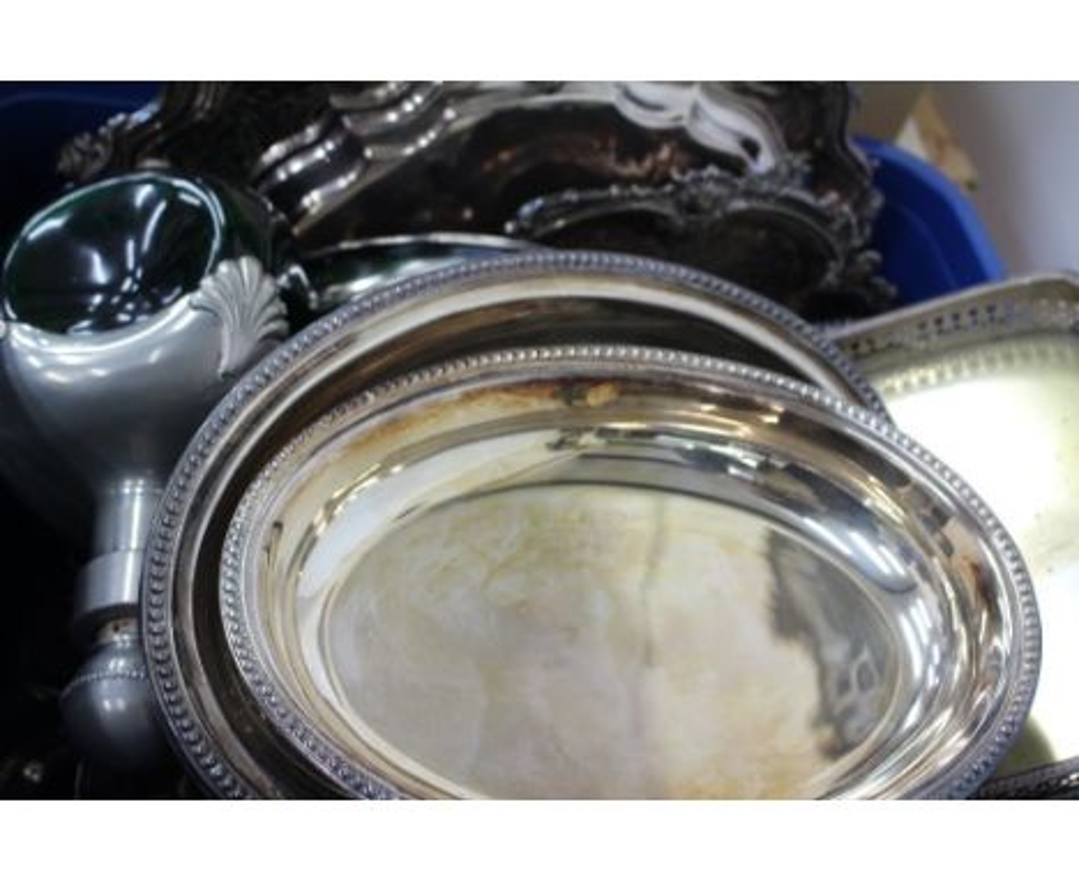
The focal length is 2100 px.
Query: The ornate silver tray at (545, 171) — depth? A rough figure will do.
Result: About 101 centimeters
